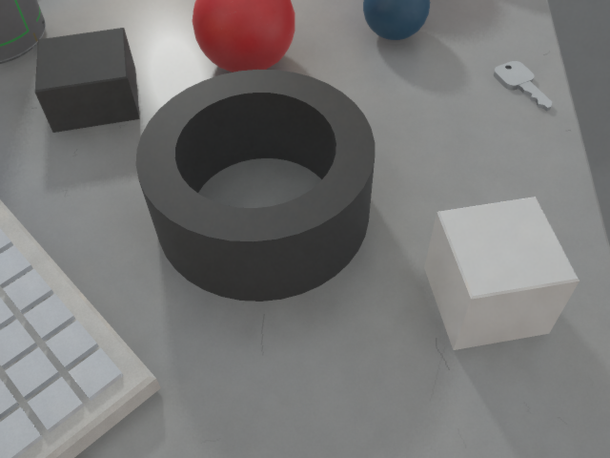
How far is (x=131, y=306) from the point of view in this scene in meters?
0.31

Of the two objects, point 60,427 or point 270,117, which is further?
point 270,117

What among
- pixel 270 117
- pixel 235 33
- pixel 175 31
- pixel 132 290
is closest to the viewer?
pixel 132 290

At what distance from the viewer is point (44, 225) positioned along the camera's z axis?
340 millimetres

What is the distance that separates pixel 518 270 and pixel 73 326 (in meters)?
0.19

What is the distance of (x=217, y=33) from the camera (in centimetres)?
37.3

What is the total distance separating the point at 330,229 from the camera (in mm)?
284

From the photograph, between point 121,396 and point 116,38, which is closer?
point 121,396

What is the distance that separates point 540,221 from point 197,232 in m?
0.15

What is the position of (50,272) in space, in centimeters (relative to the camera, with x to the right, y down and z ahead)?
(-12.0, 2.0, 30.5)

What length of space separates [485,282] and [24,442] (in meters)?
0.19

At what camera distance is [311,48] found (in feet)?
1.40

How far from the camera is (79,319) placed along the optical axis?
289 millimetres

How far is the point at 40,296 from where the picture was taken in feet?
0.96

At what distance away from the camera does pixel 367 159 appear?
0.980 ft

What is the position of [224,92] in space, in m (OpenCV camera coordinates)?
(-0.041, -0.070, 0.329)

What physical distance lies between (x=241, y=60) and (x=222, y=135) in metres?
0.06
